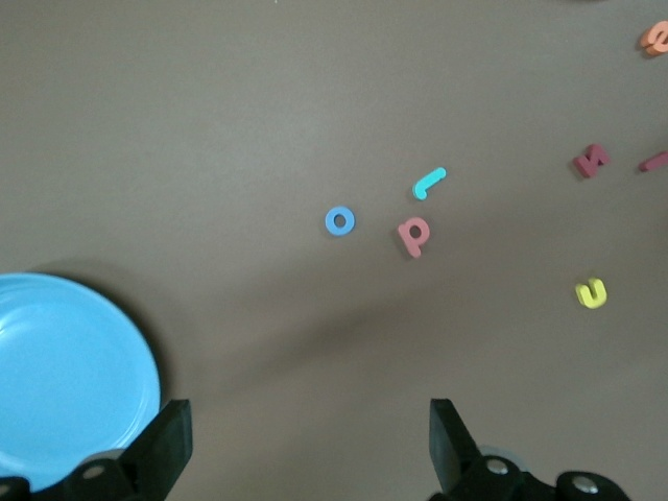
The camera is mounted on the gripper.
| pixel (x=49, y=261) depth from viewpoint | 33.2 centimetres |
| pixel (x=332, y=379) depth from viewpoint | 36.6 centimetres |
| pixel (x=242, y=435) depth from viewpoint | 36.5 centimetres |
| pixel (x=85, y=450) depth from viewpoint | 34.5 centimetres |
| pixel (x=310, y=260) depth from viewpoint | 35.2 centimetres |
